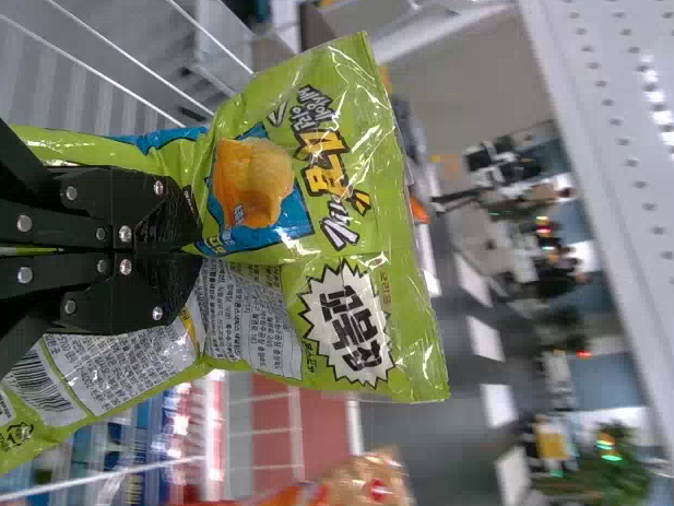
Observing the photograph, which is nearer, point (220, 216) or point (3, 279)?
point (3, 279)

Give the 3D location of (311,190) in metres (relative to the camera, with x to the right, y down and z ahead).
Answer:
(-0.009, -0.022, 0.150)

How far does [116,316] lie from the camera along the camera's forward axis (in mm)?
136

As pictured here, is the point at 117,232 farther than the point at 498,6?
No

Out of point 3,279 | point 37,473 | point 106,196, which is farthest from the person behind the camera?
point 37,473

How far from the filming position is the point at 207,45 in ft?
6.371

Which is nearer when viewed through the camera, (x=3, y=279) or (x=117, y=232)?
(x=3, y=279)

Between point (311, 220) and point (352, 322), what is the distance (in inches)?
1.53

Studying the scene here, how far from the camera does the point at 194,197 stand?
16.5 centimetres

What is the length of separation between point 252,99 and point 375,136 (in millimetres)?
49

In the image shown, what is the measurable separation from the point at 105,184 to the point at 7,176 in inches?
1.06

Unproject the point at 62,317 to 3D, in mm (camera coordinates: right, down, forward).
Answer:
(-74, 17, 117)

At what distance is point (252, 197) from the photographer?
0.148 metres

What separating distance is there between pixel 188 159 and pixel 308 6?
1.409m

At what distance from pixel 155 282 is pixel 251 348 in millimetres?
45

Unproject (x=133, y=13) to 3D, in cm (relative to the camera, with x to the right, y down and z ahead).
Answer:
(-81.4, -96.3, 171.2)

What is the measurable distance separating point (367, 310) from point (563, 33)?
0.963 feet

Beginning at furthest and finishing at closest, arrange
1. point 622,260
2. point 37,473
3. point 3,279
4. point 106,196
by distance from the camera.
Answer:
point 37,473, point 622,260, point 106,196, point 3,279

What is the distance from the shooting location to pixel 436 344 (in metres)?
0.162

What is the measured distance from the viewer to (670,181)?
25.9 cm

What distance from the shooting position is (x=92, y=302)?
127 mm

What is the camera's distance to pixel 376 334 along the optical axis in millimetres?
153

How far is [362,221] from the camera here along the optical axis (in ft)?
0.513
